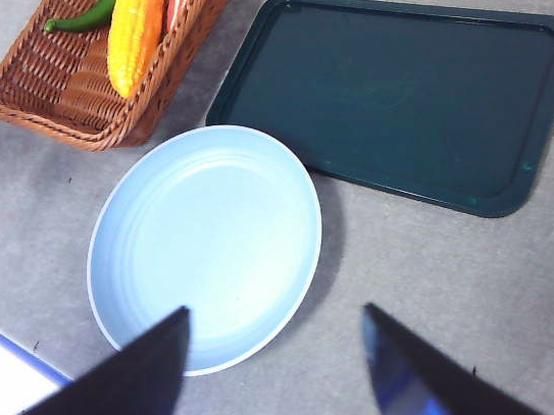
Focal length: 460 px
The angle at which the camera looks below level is 61 degrees.
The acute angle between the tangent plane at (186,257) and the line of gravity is 89 degrees.
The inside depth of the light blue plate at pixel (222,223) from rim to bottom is 1.1 inches.
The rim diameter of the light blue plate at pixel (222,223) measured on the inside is 7.1 inches.
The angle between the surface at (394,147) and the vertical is 89 degrees.
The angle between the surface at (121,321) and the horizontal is 63 degrees.
